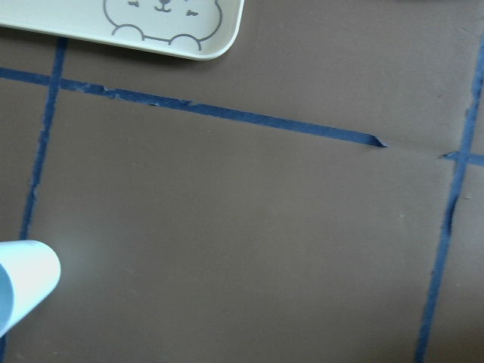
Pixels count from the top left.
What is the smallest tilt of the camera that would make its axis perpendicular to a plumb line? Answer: 89°
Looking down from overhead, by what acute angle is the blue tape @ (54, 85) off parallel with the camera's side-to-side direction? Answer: 78°
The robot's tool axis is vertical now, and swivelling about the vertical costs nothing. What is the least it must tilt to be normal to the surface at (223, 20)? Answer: 6°
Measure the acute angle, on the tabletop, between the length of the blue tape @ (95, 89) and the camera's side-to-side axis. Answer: 10°
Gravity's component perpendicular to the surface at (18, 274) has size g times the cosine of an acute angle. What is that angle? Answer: 82°
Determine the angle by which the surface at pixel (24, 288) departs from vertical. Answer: 8°
